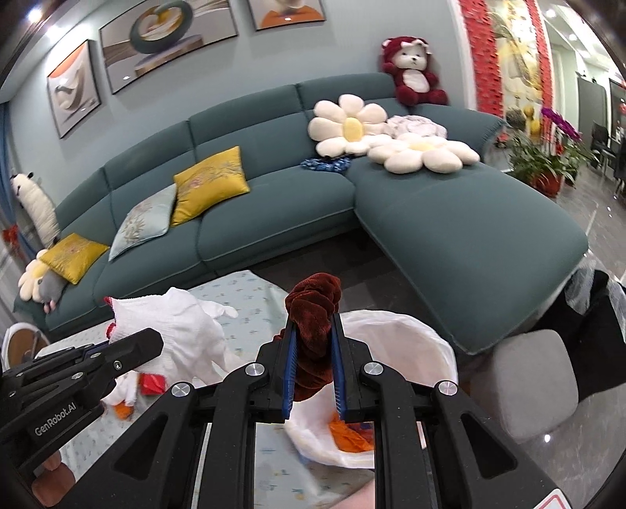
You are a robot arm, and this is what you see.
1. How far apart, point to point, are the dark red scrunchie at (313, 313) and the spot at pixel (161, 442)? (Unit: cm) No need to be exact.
8 cm.
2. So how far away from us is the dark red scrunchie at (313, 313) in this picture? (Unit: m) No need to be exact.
0.11 m.
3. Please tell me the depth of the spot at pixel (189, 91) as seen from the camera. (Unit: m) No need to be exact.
1.13 m.
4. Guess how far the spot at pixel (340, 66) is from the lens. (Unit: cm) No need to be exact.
129 cm.
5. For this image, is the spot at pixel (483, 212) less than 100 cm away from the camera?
Yes.
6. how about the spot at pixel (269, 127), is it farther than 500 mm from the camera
Yes.
